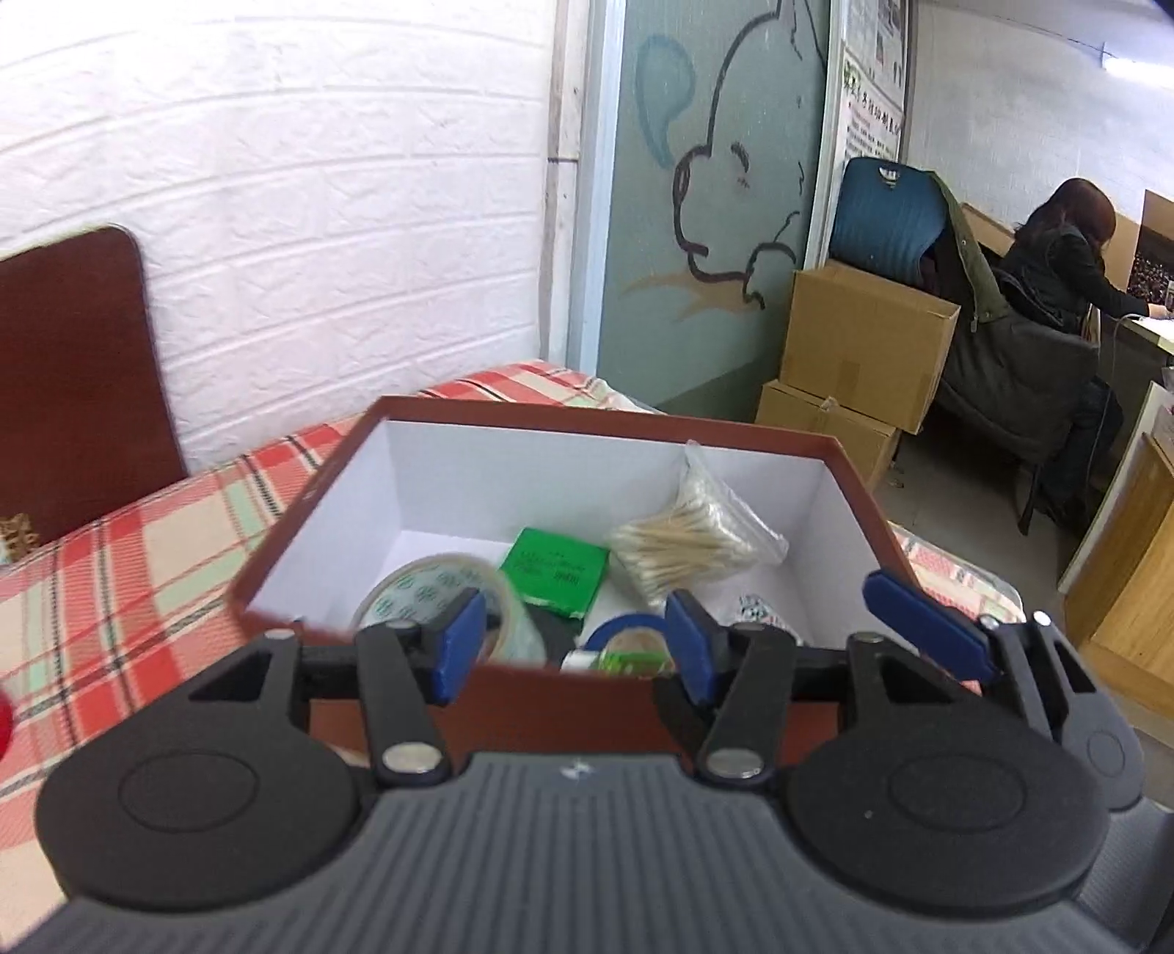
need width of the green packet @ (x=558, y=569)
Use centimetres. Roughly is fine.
About 6 centimetres.
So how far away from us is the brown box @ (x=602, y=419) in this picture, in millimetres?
About 311 millimetres.
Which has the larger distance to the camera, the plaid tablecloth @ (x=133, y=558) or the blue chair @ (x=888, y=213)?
The blue chair.
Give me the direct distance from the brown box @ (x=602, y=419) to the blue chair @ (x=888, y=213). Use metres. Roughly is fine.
About 1.27 metres.
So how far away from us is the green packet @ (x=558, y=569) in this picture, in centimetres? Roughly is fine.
About 32 centimetres.
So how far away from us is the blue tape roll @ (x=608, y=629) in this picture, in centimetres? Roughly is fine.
About 28 centimetres.
